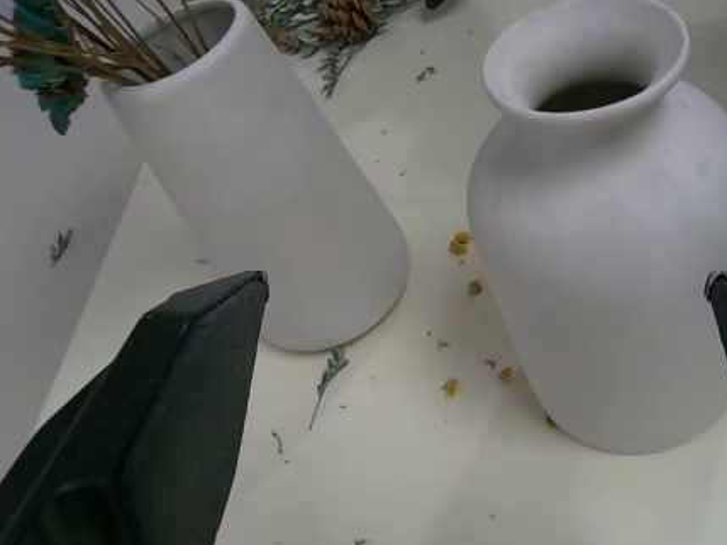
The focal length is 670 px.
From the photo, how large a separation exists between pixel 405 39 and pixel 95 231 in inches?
9.09

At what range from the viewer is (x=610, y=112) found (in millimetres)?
134

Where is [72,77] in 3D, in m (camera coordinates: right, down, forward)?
(-0.086, -0.058, 0.203)

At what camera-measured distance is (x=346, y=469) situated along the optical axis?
256 mm

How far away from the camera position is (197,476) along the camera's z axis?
77mm

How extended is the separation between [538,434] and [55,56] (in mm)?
197

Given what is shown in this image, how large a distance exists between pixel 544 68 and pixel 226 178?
11.5cm

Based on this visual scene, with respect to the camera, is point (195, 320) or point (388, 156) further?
point (388, 156)

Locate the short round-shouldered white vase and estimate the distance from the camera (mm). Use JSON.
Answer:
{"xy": [616, 217], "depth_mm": 146}

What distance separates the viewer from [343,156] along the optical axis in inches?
10.32

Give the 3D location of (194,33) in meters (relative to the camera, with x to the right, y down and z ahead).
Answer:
(-0.060, -0.086, 0.241)

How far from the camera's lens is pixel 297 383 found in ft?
0.954

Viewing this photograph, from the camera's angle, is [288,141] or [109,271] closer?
[288,141]

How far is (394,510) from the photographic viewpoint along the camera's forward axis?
239 mm

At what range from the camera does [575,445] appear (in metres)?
0.228

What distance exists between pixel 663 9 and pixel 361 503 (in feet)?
0.620

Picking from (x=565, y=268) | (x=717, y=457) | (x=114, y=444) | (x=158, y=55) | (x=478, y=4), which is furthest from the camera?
(x=478, y=4)

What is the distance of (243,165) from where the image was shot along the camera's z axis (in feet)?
0.749
